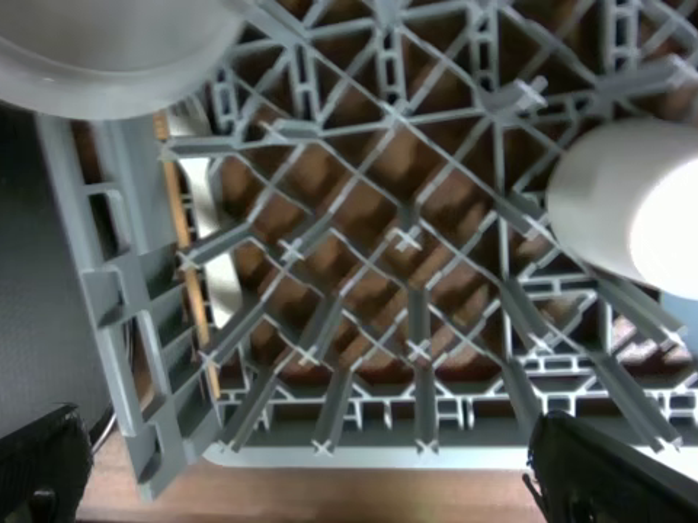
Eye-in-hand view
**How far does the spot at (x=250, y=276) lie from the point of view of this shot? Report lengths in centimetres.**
Approx. 32.5cm.

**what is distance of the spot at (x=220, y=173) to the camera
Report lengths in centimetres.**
Approx. 30.4cm.

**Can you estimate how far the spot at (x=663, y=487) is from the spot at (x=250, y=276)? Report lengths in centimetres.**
Approx. 28.2cm.

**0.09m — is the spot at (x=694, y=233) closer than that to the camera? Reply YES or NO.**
NO.

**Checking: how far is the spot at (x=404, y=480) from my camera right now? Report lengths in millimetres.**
Approx. 357mm.

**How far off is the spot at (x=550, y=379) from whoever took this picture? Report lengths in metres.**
Approx. 0.304m.

